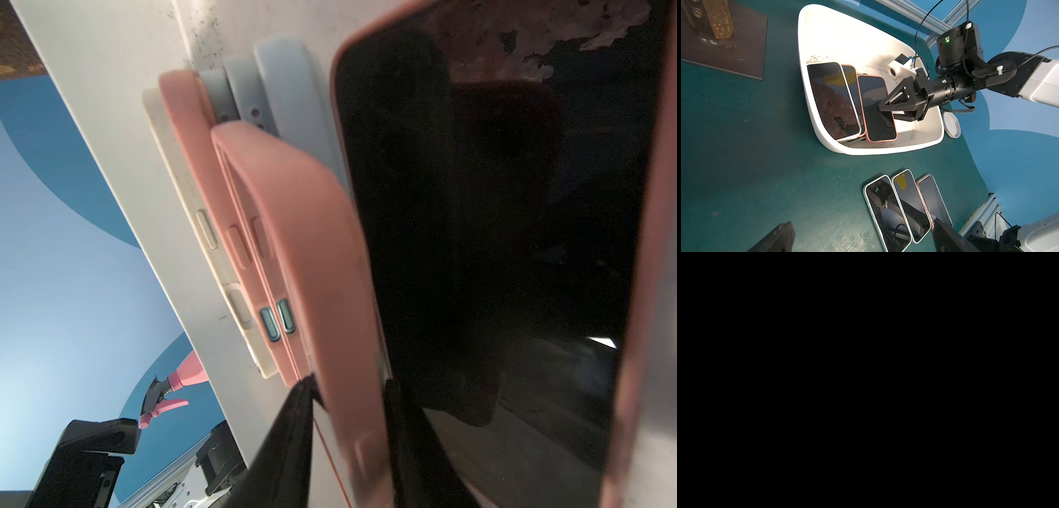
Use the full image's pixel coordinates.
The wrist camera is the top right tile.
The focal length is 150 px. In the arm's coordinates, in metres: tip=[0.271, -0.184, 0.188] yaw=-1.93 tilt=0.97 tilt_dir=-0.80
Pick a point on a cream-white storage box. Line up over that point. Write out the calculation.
Cream-white storage box: pixel (883, 151)
Where the gripper would land: (806, 210)
Offset right in the picture ≈ 0.100 m
Offset up in the picture ≈ 0.089 m
Picture right, in the arm's axes = (cos(yaw), sin(yaw)) = (cos(-1.93), sin(-1.93)) = (-0.352, -0.936)
Picture up, in the arm's axes = (-sin(yaw), cos(yaw)) = (0.936, -0.352)
Move = offset right * picture right + offset up * picture up = 0.100 * (-0.352, -0.936) + 0.089 * (0.936, -0.352) = (0.048, -0.125) m
Goal = tip + move = (0.271, -0.184) + (0.048, -0.125) = (0.319, -0.309) m
Distance to move = sqrt(0.048^2 + (-0.125)^2) = 0.134 m
Lined up already (within 0.02 m)? 0.134 >= 0.02, so no
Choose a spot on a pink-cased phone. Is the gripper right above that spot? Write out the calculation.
Pink-cased phone: pixel (876, 107)
Where the gripper would land: (806, 210)
Offset right in the picture ≈ 0.111 m
Offset up in the picture ≈ 0.192 m
Picture right, in the arm's axes = (cos(yaw), sin(yaw)) = (cos(-1.93), sin(-1.93)) = (-0.352, -0.936)
Picture up, in the arm's axes = (-sin(yaw), cos(yaw)) = (0.936, -0.352)
Move = offset right * picture right + offset up * picture up = 0.111 * (-0.352, -0.936) + 0.192 * (0.936, -0.352) = (0.141, -0.171) m
Goal = tip + move = (0.271, -0.184) + (0.141, -0.171) = (0.412, -0.355) m
Distance to move = sqrt(0.141^2 + (-0.171)^2) = 0.222 m
Lined up (within 0.02 m)? 0.222 >= 0.02, so no
